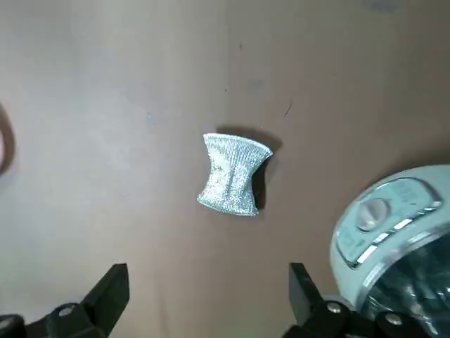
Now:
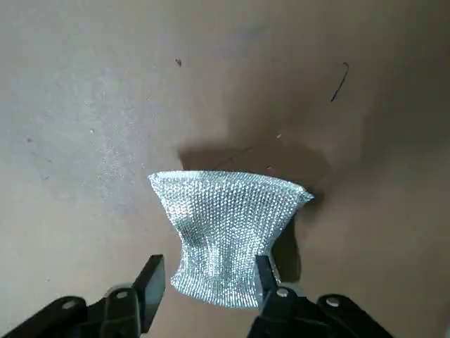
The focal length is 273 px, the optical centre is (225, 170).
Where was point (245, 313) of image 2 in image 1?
[232, 227]
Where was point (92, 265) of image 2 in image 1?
[154, 186]
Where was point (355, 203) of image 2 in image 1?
[293, 164]
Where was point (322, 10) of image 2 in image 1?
[283, 80]
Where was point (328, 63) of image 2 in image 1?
[284, 99]
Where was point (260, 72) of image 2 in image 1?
[257, 99]
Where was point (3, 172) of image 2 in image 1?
[128, 126]
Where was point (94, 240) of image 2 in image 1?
[161, 170]
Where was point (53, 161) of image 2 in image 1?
[155, 124]
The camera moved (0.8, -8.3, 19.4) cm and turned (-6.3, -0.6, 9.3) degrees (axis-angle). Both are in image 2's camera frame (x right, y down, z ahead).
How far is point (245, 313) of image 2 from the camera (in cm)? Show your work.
Same point in image 1: (232, 227)
Lens distortion: small
With the camera's turn undone = (232, 227) rotated by (6.3, 0.6, -9.3) degrees = (241, 194)
Shift in y = 194 − 313 = -119 px
Pixels from centre = 194 − 170 = 24 px
Depth = (focal length × move down − pixels from centre × move ahead) / shift = (273 × (-8.3) − 24 × 19.4) / (-119) = (-2265.9 − 465.6) / (-119) = -2731.5 / (-119) = 23.0 cm
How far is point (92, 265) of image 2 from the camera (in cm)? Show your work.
Same point in image 1: (154, 186)
Lens distortion: small
With the camera's turn undone = (154, 186) rotated by (6.3, 0.6, -9.3) degrees = (158, 167)
Shift in y = 167 − 265 = -98 px
Pixels from centre = 167 − 170 = -3 px
Depth = (focal length × move down − pixels from centre × move ahead) / shift = (273 × (-8.3) − (-3) × 19.4) / (-98) = (-2265.9 − (-58.2)) / (-98) = -2207.7 / (-98) = 22.5 cm
